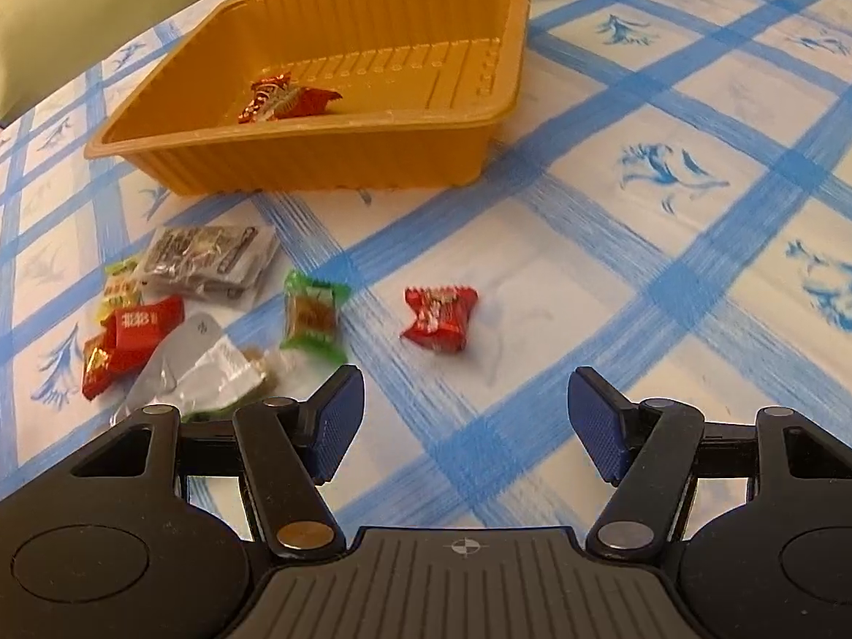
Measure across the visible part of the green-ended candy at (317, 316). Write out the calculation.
Physical span ≈ 2.4 cm
Edges: (285, 314), (338, 318)
Span in pixels = √((338 − 285)² + (318 − 314)²) = 53 px
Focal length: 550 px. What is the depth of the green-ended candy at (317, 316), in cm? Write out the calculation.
Depth = focal length × physical span ÷ span in pixels = 550 × 2.4 ÷ 53 = 24.9 cm
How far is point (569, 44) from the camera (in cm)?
37.9
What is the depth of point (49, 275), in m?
0.309
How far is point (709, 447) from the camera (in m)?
0.082
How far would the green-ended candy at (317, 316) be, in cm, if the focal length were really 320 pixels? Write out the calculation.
Depth = focal length × physical span ÷ span in pixels = 320 × 2.4 ÷ 53 = 14.5 cm
